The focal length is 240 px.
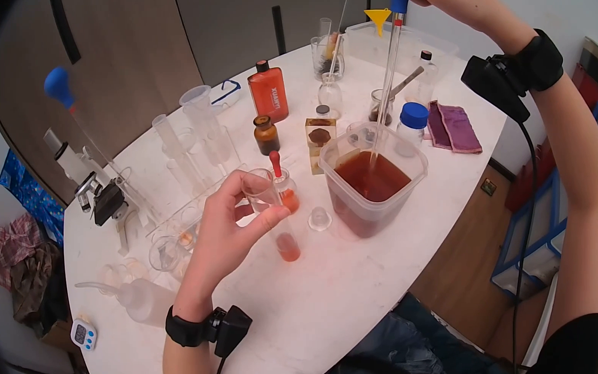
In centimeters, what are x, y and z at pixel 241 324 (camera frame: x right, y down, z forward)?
(-6.4, 14.4, 21.2)

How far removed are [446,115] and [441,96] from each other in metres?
0.202

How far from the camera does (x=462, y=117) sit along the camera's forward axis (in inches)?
18.45

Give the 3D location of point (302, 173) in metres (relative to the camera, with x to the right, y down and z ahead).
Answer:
(0.006, -0.024, 0.438)

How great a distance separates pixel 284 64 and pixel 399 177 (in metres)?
0.707

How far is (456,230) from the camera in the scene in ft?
3.861

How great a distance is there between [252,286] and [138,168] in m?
0.476

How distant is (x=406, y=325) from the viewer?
39.8cm

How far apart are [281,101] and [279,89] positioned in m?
0.035

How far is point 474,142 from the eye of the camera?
0.416m

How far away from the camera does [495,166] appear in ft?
4.060

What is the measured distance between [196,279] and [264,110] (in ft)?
1.322

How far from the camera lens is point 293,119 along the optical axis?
53.7 cm

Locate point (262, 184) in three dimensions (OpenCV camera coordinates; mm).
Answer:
(-36, -2, 230)

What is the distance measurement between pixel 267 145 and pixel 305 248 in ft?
0.790

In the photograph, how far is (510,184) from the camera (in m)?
1.130

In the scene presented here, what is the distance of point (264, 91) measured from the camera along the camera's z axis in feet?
1.536

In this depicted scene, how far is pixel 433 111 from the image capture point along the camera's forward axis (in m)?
0.499
